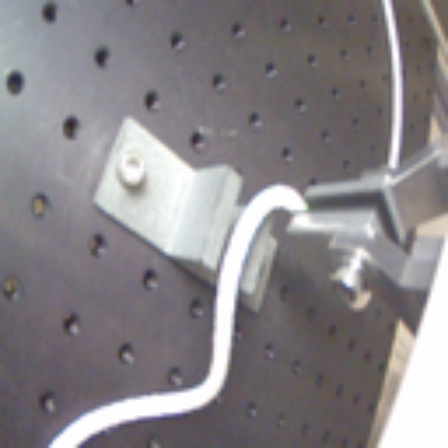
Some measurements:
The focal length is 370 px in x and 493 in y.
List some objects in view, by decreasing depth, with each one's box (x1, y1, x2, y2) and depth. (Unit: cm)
silver metal bracket: [94, 119, 276, 312], 14.7 cm
metal screw: [119, 150, 147, 189], 13.7 cm

